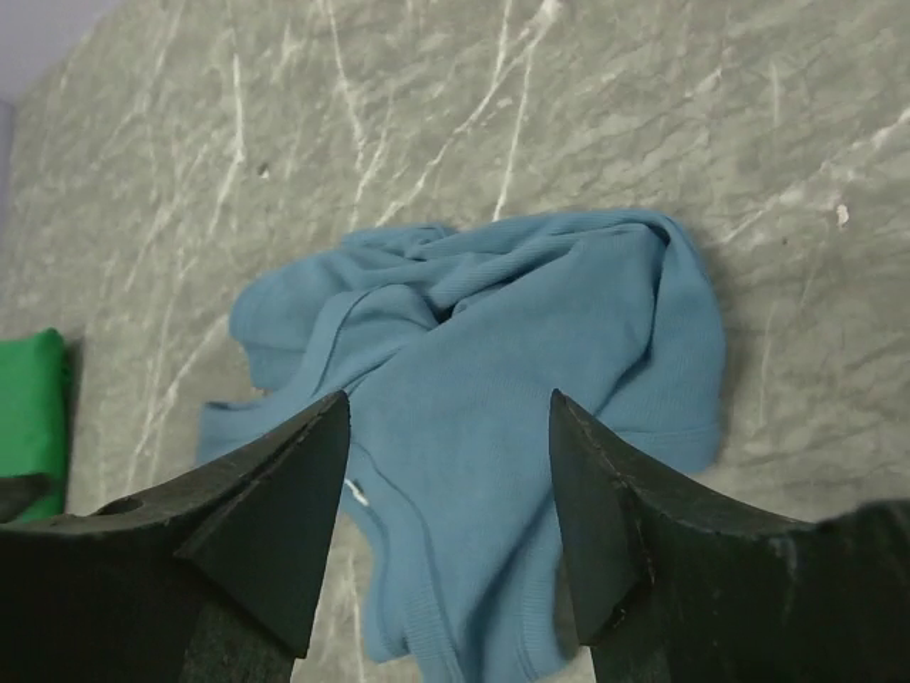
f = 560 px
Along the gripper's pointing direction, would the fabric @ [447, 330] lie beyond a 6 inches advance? No
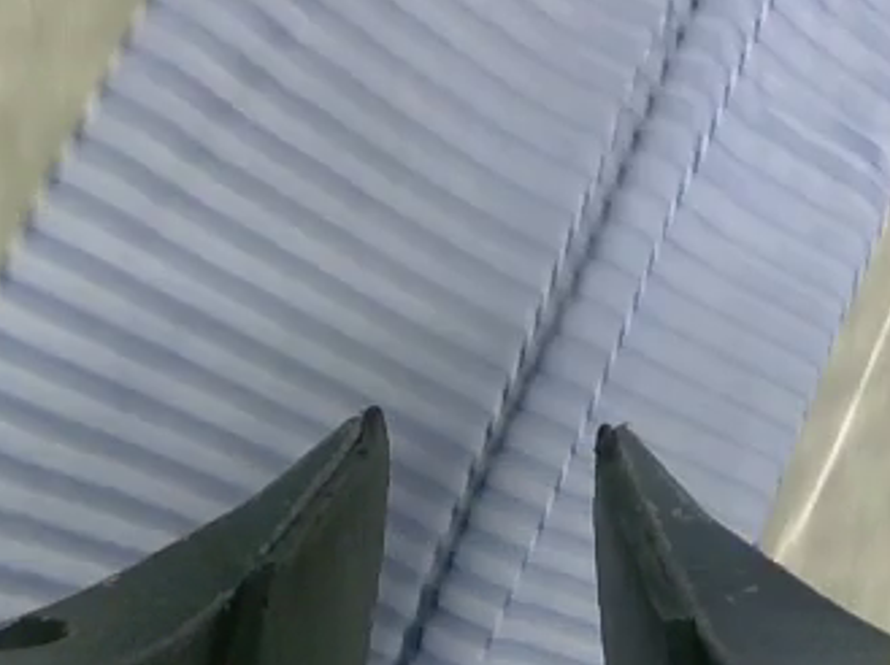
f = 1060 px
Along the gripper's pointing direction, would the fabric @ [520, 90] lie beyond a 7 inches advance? No
